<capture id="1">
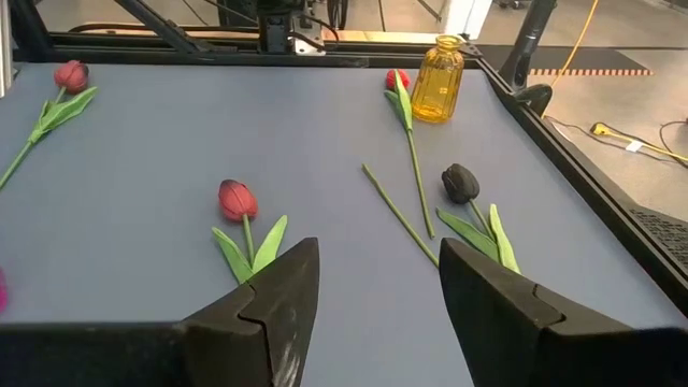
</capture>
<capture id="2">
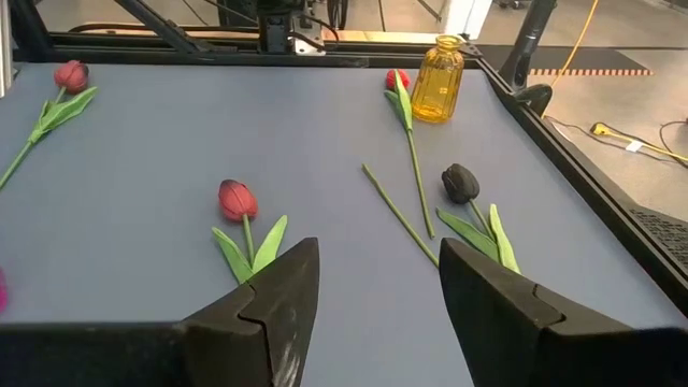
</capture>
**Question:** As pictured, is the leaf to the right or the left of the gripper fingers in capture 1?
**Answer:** right

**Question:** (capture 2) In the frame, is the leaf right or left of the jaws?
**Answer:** right

